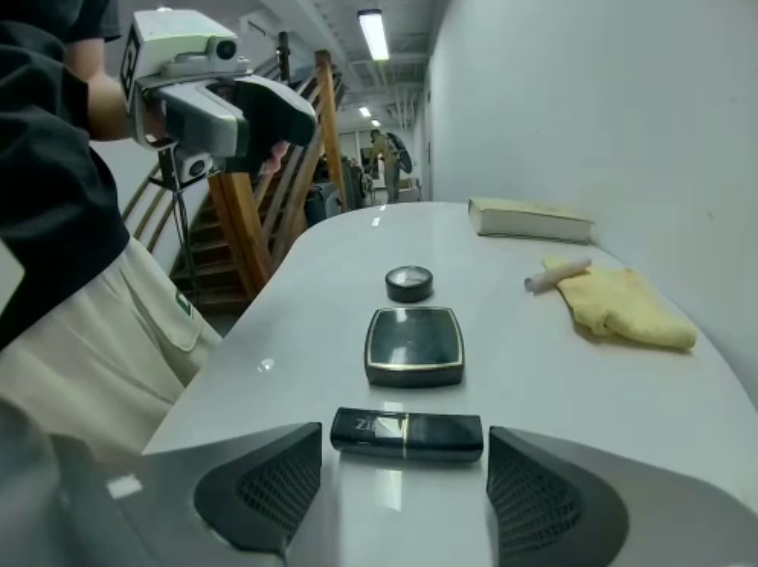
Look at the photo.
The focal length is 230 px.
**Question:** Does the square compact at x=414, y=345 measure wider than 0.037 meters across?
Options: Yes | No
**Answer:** Yes

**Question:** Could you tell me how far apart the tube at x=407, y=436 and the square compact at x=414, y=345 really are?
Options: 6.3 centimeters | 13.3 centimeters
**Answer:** 6.3 centimeters

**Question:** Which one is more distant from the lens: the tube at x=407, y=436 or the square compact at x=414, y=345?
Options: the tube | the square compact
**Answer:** the square compact

